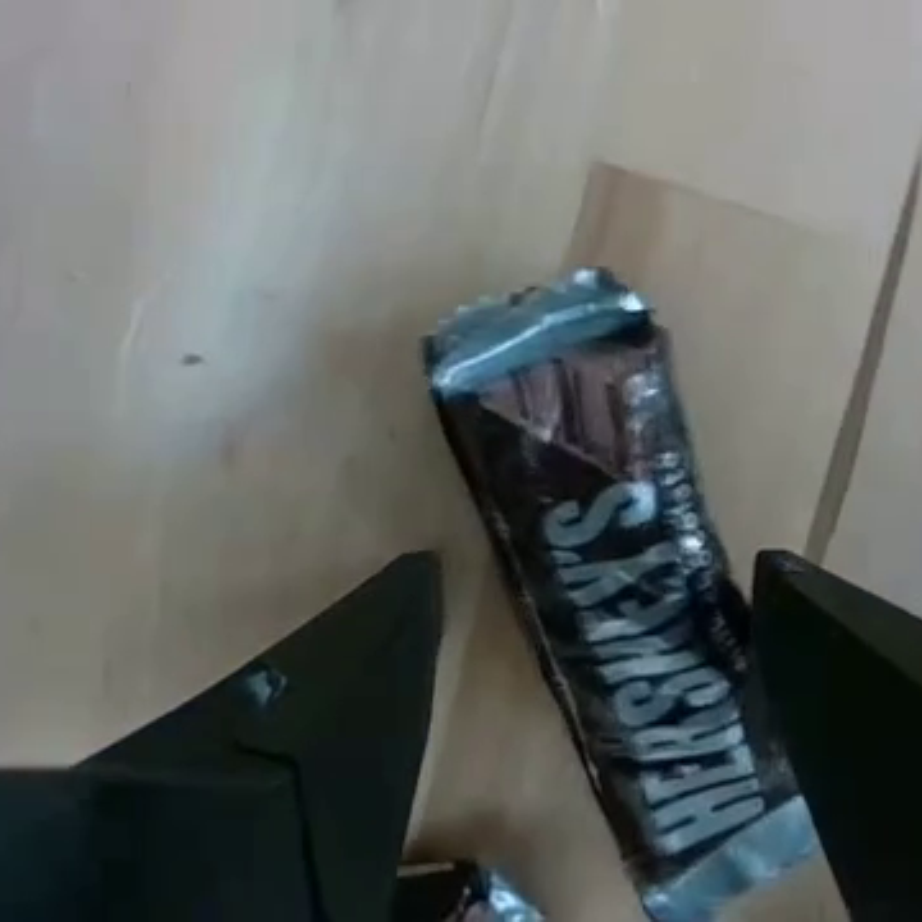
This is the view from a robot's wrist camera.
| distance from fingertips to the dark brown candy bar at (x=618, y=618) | 0.9 cm. |
